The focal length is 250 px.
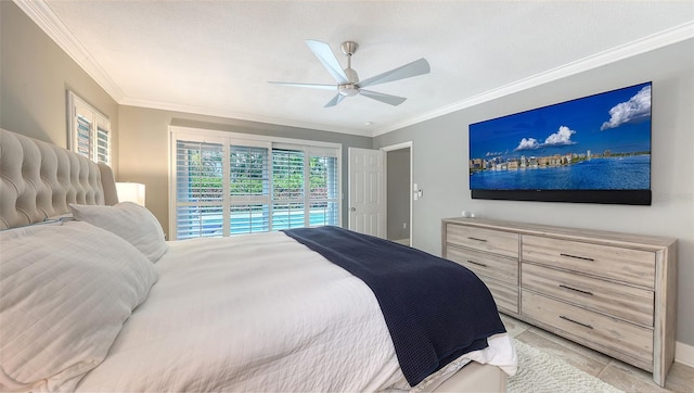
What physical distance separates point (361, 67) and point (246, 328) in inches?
91.0

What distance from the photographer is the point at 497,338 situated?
1.35m

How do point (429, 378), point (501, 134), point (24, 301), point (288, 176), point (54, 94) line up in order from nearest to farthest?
point (24, 301) < point (429, 378) < point (54, 94) < point (501, 134) < point (288, 176)

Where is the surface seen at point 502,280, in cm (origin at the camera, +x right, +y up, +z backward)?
(152, -82, -249)

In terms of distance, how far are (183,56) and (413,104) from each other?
2681mm

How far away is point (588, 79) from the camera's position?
2322 mm

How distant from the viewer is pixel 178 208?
3.54 meters

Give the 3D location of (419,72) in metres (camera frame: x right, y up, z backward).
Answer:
(0.53, 0.92, -1.88)

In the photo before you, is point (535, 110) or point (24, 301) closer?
point (24, 301)

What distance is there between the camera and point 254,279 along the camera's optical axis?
1249mm

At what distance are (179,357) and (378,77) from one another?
193 cm

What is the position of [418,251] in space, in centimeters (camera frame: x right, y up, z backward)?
(49, -38, -177)

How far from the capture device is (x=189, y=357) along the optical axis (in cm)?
76

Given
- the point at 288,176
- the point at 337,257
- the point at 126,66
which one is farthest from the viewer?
the point at 288,176

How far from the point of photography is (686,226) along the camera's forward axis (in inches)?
72.8

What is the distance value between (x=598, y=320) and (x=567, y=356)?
1.15ft

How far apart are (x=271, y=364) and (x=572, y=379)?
2.05m

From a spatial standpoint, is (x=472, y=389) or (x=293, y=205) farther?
(x=293, y=205)

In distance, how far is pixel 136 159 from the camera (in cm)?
334

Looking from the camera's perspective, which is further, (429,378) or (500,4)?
(500,4)

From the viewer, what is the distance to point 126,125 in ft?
10.8

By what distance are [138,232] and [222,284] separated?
2.49 feet

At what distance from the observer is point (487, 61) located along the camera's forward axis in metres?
2.32
